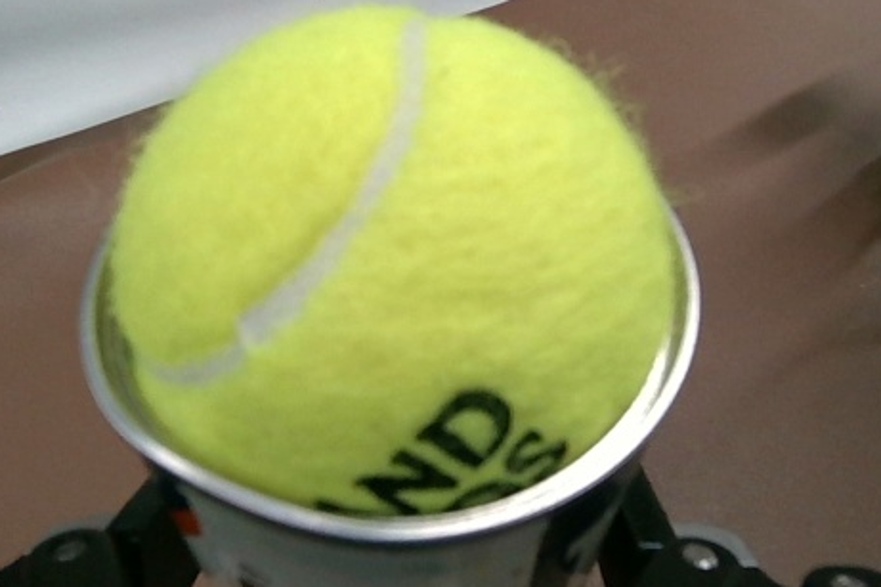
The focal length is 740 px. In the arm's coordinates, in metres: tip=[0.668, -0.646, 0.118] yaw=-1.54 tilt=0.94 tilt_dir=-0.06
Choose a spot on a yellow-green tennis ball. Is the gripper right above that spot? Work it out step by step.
Yellow-green tennis ball: at (390, 249)
Going straight down, the gripper lands at: (406, 494)
Gap right in the image ~ -0.007 m
Gap up in the image ~ -0.025 m (measured in the arm's xy plane; from this camera angle, the point appears above the landing spot)
Image right, in the arm's axes = (cos(yaw), sin(yaw)) = (cos(-1.54), sin(-1.54)) = (0.031, -1.000)
Image up, in the arm's axes = (-sin(yaw), cos(yaw)) = (1.000, 0.031)
Move = gap right * image right + gap up * image up = -0.007 * (0.031, -1.000) + (-0.025) * (1.000, 0.031) = (-0.025, 0.006) m
Goal = tip + move = (0.668, -0.646) + (-0.025, 0.006) = (0.643, -0.640) m
Distance to move = sqrt((-0.025)**2 + 0.006**2) = 0.026 m
Lined up (within 0.02 m)? 0.026 >= 0.02, so no
